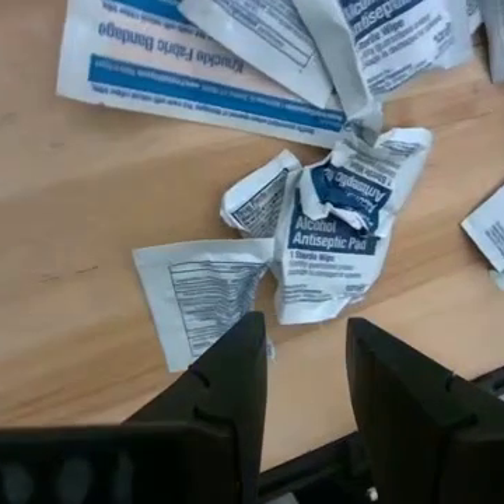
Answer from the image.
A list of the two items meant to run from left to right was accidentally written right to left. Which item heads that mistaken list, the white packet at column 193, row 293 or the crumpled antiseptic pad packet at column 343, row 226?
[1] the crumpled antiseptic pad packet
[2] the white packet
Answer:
[1] the crumpled antiseptic pad packet
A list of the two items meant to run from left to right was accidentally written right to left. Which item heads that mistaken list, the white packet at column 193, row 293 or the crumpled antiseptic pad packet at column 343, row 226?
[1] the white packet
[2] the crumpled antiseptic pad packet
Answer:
[2] the crumpled antiseptic pad packet
